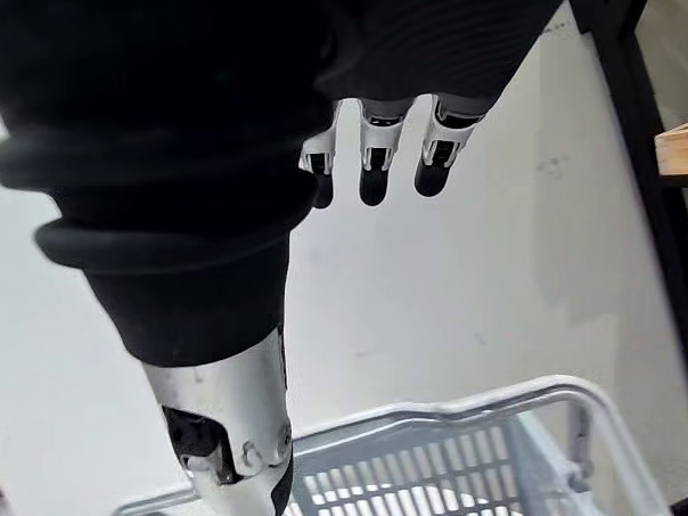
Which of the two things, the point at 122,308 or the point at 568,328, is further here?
the point at 568,328

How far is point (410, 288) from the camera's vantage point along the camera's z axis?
2.052ft

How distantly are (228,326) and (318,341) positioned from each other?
0.547 m

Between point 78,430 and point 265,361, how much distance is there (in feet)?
2.278

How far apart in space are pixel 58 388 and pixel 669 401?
1.121m

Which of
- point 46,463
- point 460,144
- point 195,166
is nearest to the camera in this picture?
point 195,166

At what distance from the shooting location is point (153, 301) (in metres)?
0.064

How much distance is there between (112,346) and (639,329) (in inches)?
37.93

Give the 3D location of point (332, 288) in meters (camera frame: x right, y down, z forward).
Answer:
(-0.021, 0.055, 0.609)

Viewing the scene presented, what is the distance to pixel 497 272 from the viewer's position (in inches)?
25.29

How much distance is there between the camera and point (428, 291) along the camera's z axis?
629mm

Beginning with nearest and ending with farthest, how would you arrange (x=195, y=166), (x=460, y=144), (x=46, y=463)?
1. (x=195, y=166)
2. (x=460, y=144)
3. (x=46, y=463)

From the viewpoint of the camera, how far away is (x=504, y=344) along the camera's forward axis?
64.0 centimetres

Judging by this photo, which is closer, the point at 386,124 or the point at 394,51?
the point at 394,51

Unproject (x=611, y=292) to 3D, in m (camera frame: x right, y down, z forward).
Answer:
(0.500, 0.065, 0.660)

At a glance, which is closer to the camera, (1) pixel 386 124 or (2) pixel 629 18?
(1) pixel 386 124

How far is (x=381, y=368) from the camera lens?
612mm

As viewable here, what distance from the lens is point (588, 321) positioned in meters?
0.656

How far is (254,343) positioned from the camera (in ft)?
0.256

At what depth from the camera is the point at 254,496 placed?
89mm

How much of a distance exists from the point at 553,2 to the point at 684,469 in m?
0.984

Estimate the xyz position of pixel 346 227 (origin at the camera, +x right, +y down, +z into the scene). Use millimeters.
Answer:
(5, -55, 615)

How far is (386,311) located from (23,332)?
626mm
